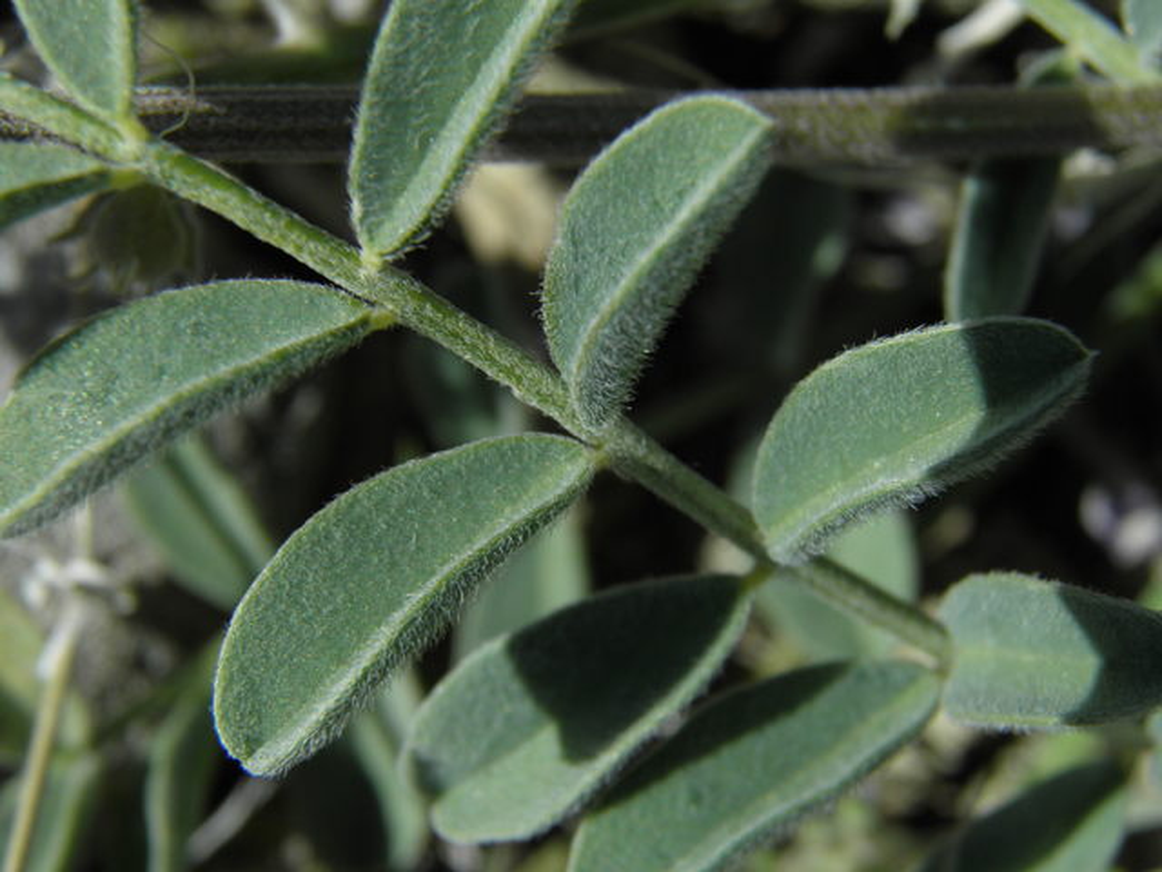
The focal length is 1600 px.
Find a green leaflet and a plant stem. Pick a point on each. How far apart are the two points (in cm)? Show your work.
Green leaflet: pixel (378, 585), depth: about 4.2 cm
Plant stem: pixel (609, 113), depth: about 5.5 cm
Difference in the image plane: about 1.6 cm
Depth difference = 5.5 - 4.2 = 1.3 cm
Total distance = sqrt(difference in the image plane^2 + depth difference^2) = sqrt(1.6^2 + 1.3^2) = 2.1 cm
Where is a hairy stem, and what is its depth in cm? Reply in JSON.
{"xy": [514, 376], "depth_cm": 4.4}
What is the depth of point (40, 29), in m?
0.04
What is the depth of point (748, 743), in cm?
5.1
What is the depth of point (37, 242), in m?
0.07
